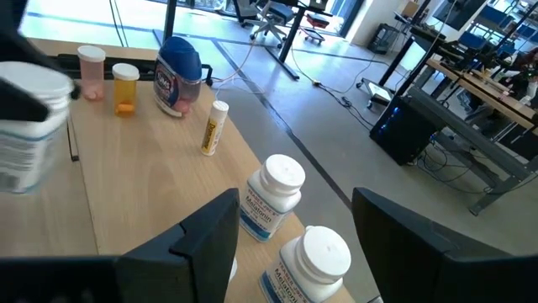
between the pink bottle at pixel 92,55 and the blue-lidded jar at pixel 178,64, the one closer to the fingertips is the blue-lidded jar.
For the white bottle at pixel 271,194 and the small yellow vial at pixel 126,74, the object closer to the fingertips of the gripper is the white bottle.
